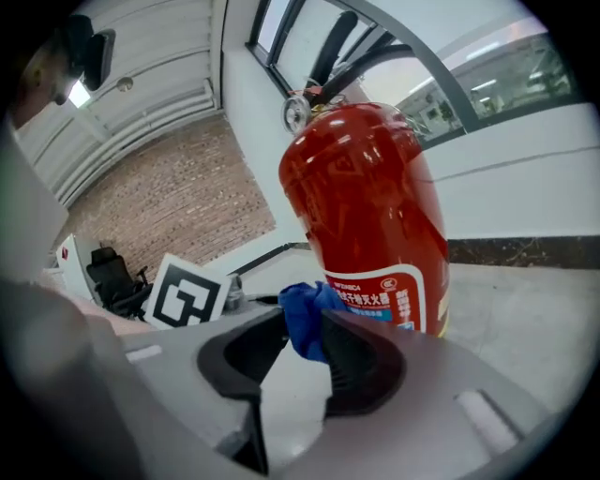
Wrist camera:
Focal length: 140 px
The distance between the lens and pixel (x=272, y=172) is 4.3ft.
Pixel (x=250, y=130) is at a depth of 4.2ft.
The z-distance from the camera to pixel (x=206, y=195) is 5.5ft.
The image puts pixel (x=194, y=260) at a depth of 5.3ft.
From where the picture was taken, pixel (x=399, y=310) is about 0.3ft away.
The actual distance between pixel (x=194, y=260) and pixel (x=272, y=172) is close to 5.0ft.
